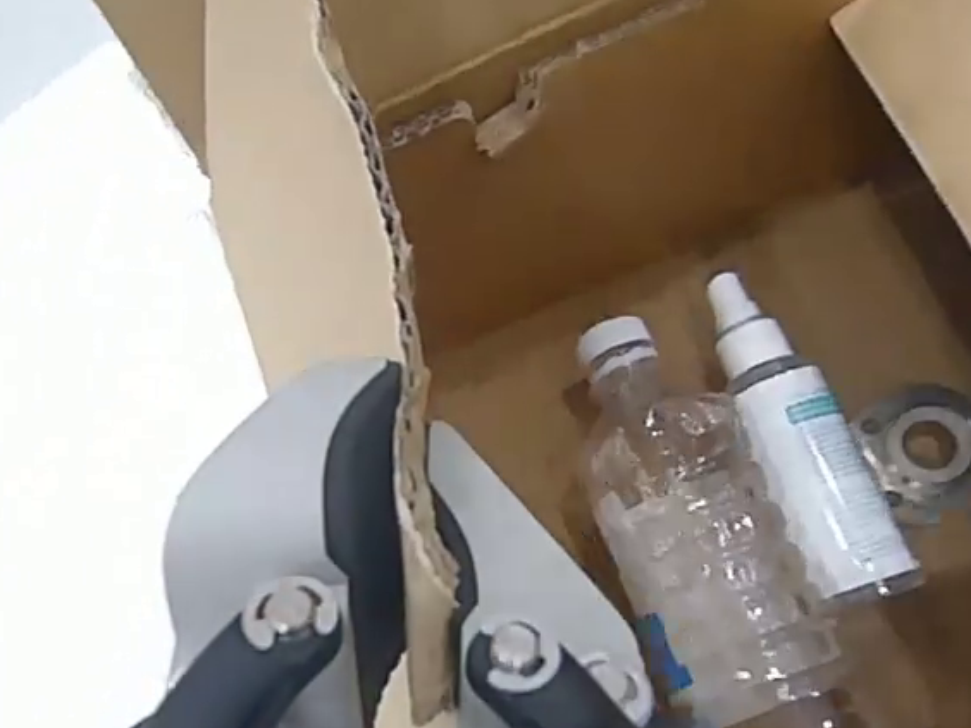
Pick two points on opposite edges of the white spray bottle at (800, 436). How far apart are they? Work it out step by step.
Real size ≈ 3.6 cm
Edge pixels: (756, 458), (844, 415)
Apparent size = sqrt((844 - 756)^2 + (458 - 415)^2) = 98 px
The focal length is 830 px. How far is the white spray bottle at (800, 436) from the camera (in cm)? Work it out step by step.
Depth = focal length * real size / apparent size = 830 * 3.6 / 98 = 30.5 cm
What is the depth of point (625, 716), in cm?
8.4
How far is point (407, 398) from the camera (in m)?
0.12
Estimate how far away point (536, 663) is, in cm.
9.0
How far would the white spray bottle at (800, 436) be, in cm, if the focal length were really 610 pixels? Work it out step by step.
Depth = focal length * real size / apparent size = 610 * 3.6 / 98 = 22.4 cm
